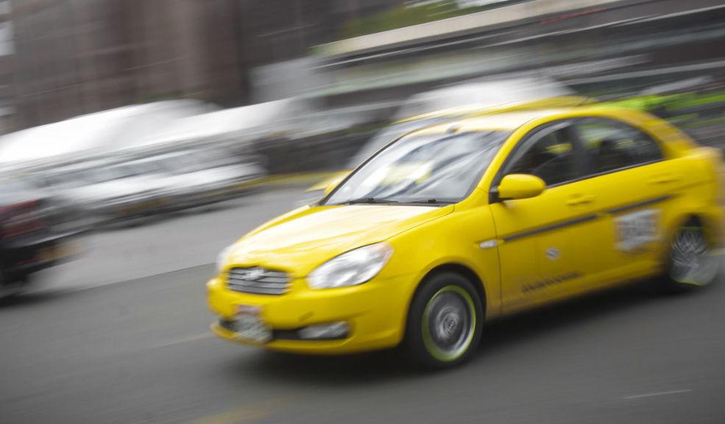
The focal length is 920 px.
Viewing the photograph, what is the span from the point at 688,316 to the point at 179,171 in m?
11.9

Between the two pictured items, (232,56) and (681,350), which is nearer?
(681,350)

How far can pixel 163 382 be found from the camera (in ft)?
19.0

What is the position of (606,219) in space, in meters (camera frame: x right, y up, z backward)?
(1.66, -0.05, -6.26)

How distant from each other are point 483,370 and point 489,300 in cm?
46

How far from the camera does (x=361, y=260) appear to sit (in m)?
5.21

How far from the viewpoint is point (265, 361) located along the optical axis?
6008 mm

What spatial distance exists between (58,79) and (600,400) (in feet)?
135

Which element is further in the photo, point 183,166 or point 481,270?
point 183,166

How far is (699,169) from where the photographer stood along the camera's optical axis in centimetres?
705

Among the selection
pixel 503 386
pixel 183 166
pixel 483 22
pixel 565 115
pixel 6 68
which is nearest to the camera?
pixel 503 386

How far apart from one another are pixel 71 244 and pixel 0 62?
42158 millimetres

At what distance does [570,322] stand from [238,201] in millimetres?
12458

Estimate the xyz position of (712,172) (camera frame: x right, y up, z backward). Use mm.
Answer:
(2729, 307, -7148)

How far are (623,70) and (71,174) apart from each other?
16.5 m

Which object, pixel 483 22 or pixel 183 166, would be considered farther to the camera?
pixel 483 22

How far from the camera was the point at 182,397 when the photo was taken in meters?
5.43

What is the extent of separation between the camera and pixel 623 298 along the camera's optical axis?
7062mm

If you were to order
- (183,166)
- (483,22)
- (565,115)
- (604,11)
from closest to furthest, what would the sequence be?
(565,115)
(183,166)
(604,11)
(483,22)

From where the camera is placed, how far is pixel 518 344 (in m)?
5.94

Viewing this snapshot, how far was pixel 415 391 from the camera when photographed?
5.11 metres

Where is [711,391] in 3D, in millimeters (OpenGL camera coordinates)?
(1824, -941, -4789)

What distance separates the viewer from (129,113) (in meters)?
18.7
